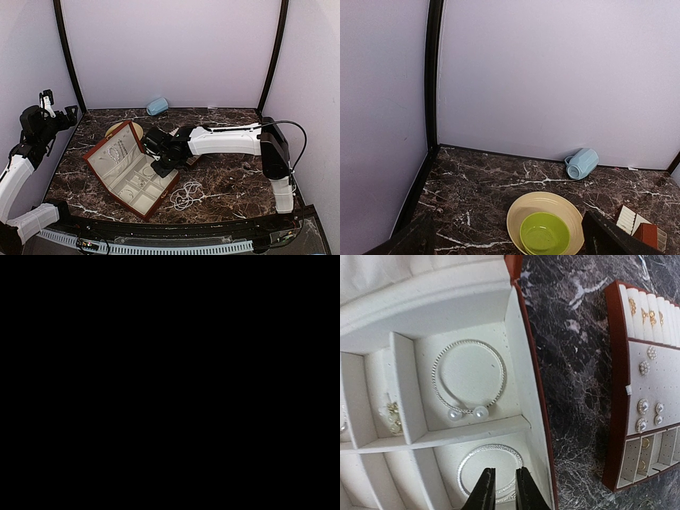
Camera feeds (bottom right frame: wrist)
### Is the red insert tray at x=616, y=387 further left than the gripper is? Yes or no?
no

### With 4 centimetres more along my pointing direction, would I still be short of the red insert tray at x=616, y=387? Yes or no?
yes

